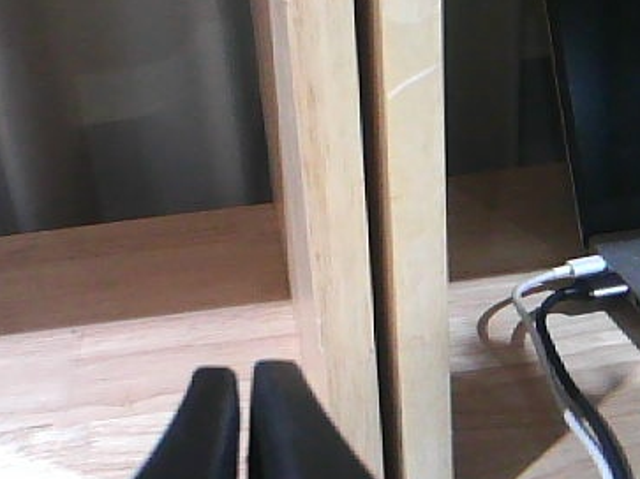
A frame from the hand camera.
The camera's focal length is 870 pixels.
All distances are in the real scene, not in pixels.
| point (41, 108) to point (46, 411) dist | 28.0 centimetres. |
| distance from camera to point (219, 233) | 54.5 centimetres. |
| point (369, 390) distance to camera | 27.7 centimetres. |
